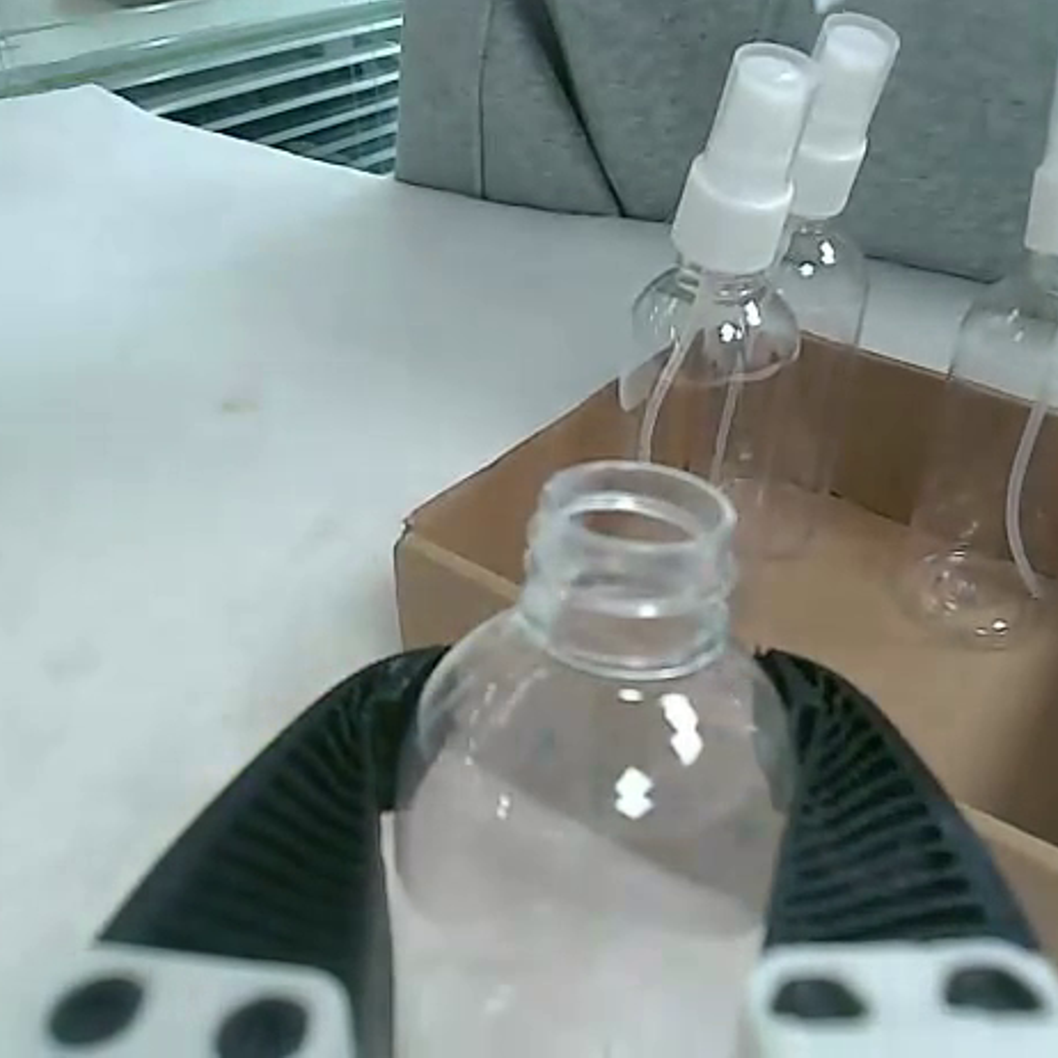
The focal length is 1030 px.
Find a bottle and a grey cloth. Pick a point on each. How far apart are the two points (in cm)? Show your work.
Bottle: at (596, 761), depth ≈ 10.8 cm
Grey cloth: at (559, 85), depth ≈ 55.1 cm
Difference across the image ≈ 25.3 cm
Depth difference = 55.1 - 10.8 = 44.3 cm
Straight-line distance = √(difference across the image² + depth difference²) = √(25.3² + 44.3²) = 51.0 cm
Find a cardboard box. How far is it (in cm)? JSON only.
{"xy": [1049, 731], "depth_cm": 29.4}
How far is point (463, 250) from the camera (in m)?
0.528
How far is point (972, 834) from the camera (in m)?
0.094
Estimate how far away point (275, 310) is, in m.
0.472
